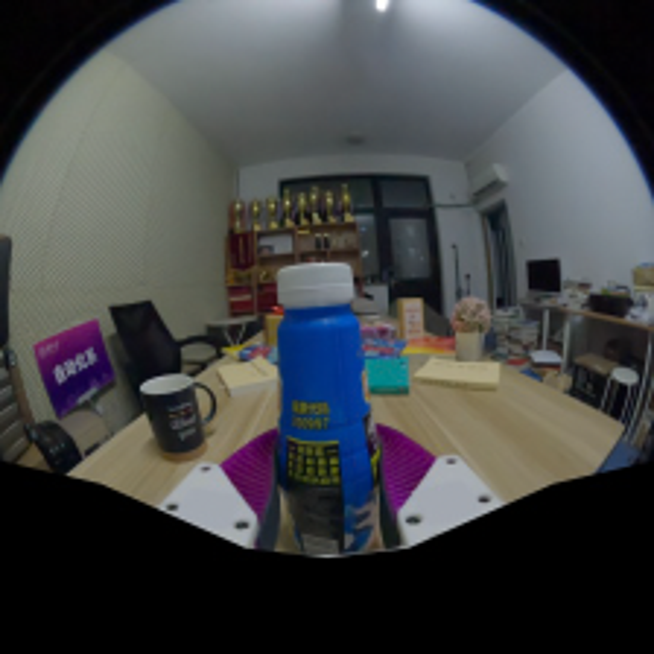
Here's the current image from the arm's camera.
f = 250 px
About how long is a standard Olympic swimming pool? An Olympic swimming pool is 50 metres long.
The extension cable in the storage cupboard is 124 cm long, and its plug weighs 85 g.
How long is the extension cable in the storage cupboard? 124 cm
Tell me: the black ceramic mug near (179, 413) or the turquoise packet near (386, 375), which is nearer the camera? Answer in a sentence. For the black ceramic mug near (179, 413) versus the turquoise packet near (386, 375), closer to the camera is the black ceramic mug.
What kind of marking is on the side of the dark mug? Pale lettering
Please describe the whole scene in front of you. A blue bottle stands between the gripper's fingers in front of a wooden table holding a mug, notebooks and a vase of flowers. Behind the table is a shelf topped with gold trophies, next to dark-framed glass. Chairs and a purple sign are on the left, and a desk with a monitor is on the right.
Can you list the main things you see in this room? Bottle, mug, notebooks, flowers, trophies, chairs, purple sign, monitor, air conditioner
